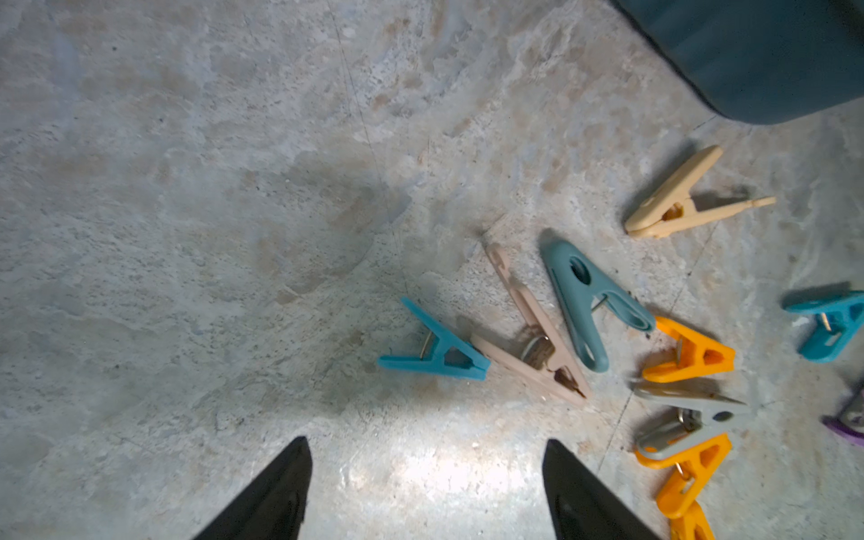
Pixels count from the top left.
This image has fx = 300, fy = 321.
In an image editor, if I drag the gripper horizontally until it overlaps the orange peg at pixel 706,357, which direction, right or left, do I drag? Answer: right
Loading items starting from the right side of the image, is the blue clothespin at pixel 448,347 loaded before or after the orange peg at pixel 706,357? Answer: after
